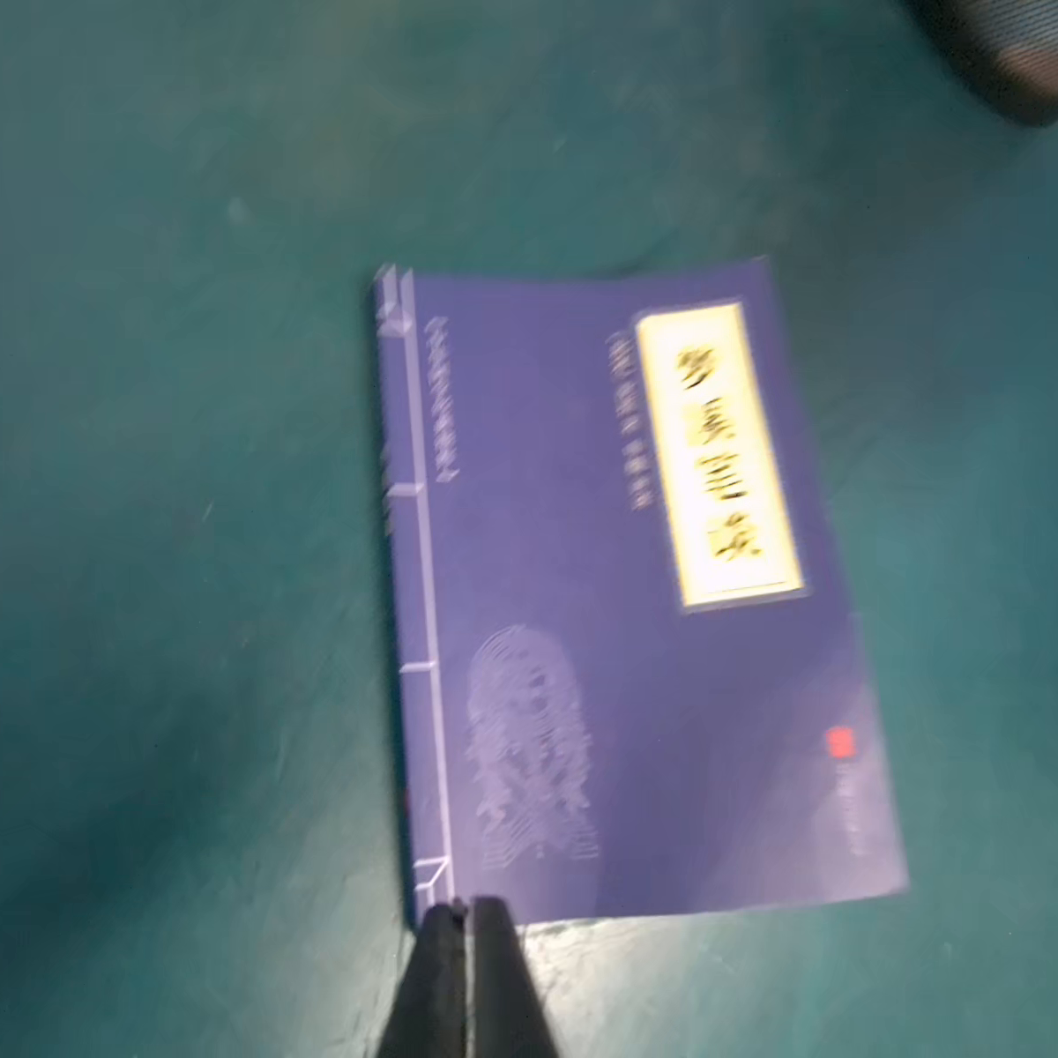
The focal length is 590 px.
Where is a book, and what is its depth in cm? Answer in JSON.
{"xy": [644, 733], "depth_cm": 16.6}
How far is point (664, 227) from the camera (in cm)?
22.2
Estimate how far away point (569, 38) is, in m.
0.221
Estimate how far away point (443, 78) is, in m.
0.200
